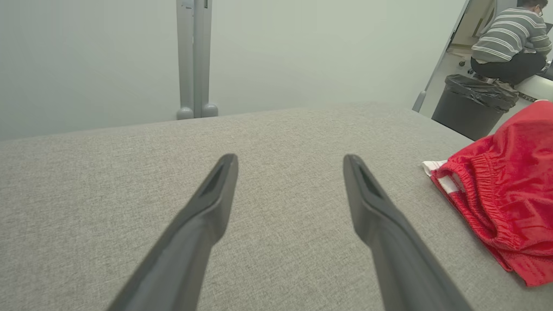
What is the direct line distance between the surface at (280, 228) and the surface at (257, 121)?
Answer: about 20.7 centimeters
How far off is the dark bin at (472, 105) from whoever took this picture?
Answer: about 104.6 centimeters
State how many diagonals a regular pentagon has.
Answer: A regular pentagon has five diagonals.
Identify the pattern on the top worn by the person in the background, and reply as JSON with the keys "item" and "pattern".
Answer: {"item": "top worn by the person", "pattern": "horizontal stripes"}
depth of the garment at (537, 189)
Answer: about 25.0 centimeters
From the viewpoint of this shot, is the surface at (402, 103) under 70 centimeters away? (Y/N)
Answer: N
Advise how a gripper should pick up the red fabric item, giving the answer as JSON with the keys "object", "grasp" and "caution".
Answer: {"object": "red fabric item", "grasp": "pinch a raised fold between the fingers and lift slowly", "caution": "avoid pressing hard into the surface below, and expect the fabric to droop as it lifts"}
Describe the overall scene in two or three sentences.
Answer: Two dark gripper fingers reach over a grey, fabric-like surface, with a crumpled red garment lying at the right. Pale panels stand behind the surface, with a grey vertical post in front of them at the left. In the upper right background, a person is seated near a dark bin with a liner.
